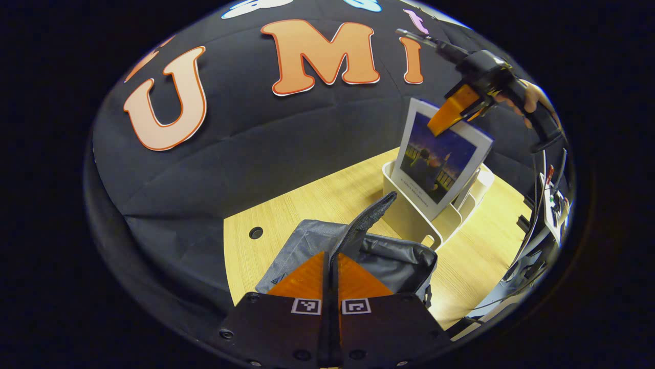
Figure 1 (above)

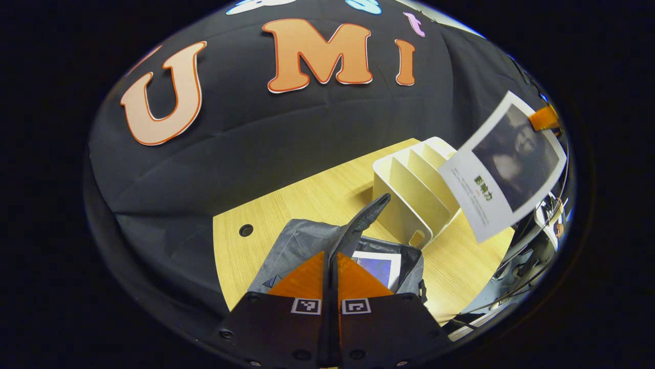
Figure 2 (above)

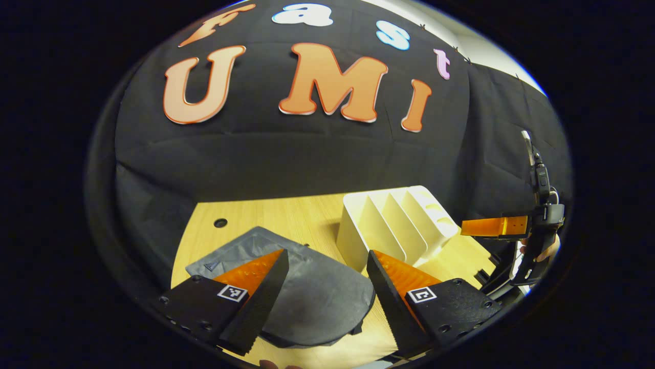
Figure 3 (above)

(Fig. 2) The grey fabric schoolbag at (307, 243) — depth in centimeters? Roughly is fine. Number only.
43

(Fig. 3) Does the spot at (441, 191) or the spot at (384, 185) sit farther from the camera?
spot at (441, 191)

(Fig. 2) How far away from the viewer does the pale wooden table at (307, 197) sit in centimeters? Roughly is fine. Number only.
62

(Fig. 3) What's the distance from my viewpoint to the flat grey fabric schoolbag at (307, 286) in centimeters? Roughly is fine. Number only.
31

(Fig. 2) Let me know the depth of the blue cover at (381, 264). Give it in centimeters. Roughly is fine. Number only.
35

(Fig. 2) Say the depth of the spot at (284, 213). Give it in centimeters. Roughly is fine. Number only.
57

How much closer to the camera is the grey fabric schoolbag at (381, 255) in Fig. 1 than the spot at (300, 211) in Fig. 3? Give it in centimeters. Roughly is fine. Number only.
29

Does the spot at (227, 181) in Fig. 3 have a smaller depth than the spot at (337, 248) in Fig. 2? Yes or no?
No.

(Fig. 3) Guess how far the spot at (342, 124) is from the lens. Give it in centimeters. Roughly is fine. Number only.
58

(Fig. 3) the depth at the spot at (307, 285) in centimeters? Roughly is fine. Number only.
32

